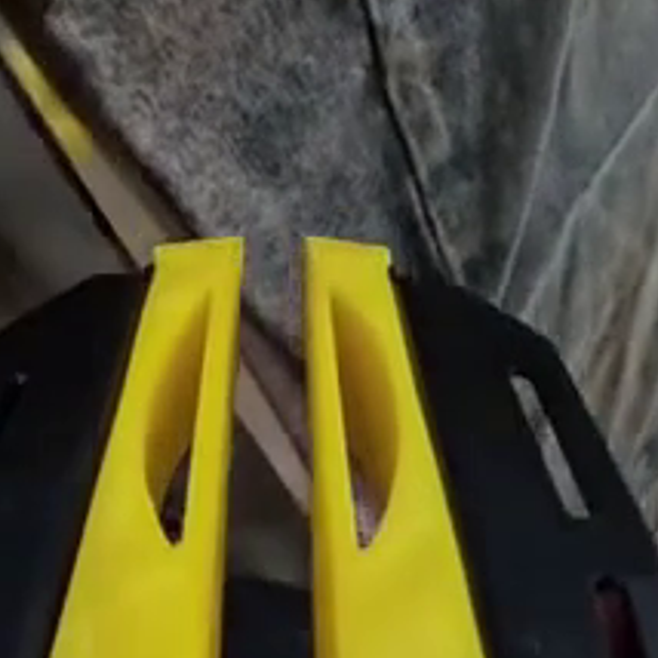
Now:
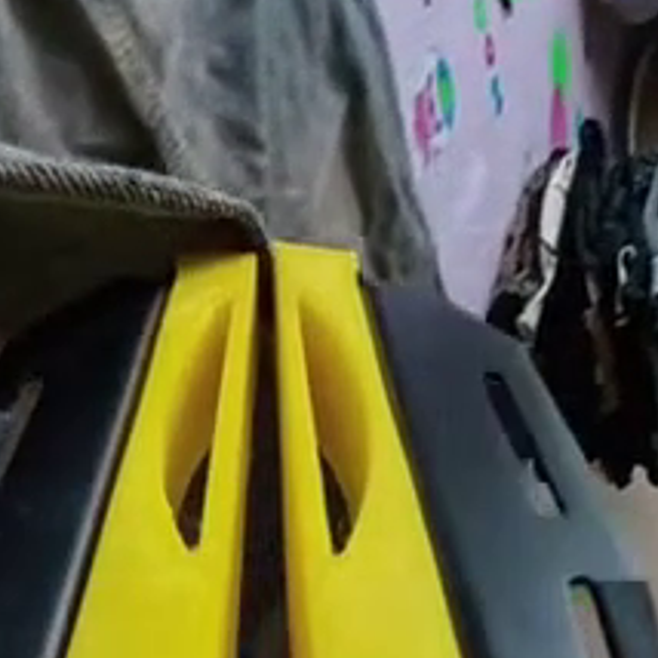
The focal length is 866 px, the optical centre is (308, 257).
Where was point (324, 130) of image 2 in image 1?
out of view
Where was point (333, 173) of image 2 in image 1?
out of view
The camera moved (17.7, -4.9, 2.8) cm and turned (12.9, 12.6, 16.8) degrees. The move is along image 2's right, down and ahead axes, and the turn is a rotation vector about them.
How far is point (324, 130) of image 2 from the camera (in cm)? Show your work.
In image 1: out of view, so can't triangulate
Depth ≈ 66.1 cm
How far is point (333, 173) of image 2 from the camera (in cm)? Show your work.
In image 1: out of view, so can't triangulate
Depth ≈ 67.6 cm
